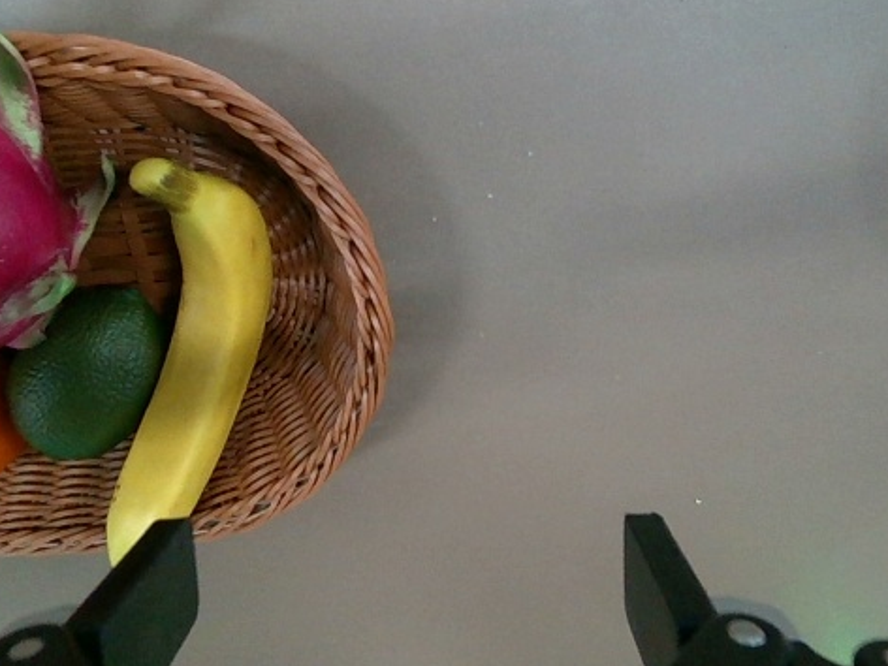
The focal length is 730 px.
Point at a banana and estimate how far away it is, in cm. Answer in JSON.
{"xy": [221, 232], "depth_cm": 30.9}
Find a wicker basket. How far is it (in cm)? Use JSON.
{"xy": [128, 100], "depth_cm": 31.2}
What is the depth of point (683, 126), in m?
0.37
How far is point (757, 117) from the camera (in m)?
0.37
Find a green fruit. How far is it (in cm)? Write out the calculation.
Location: (79, 390)
Endpoints: (30, 444), (150, 306)
Span in pixels = √((150 - 30)² + (444 - 306)²) = 183 px
True span ≈ 8.1 cm
Distance = focal length × true span / span in pixels = 730 × 8.1 / 183 = 32.3 cm
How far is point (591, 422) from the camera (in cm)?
42.5
